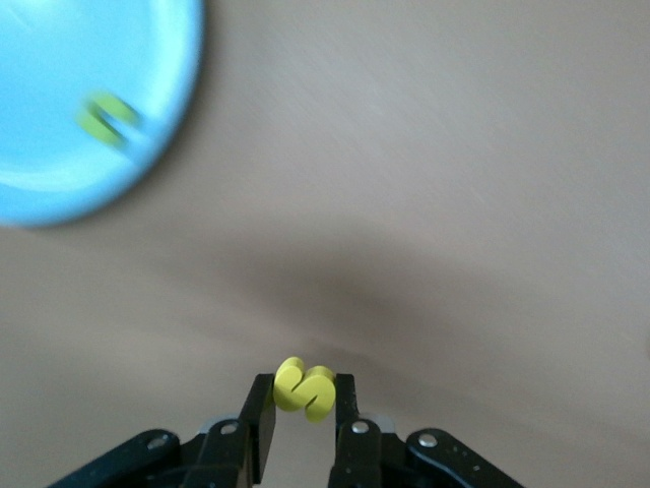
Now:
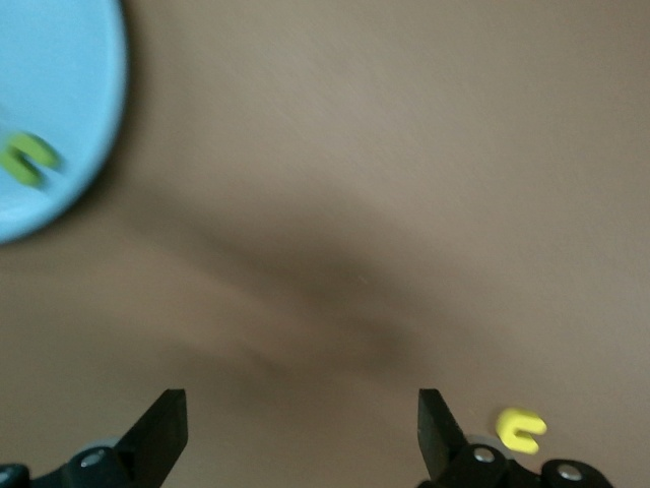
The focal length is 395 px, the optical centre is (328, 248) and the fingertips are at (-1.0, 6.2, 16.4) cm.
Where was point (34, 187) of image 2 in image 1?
[112, 146]
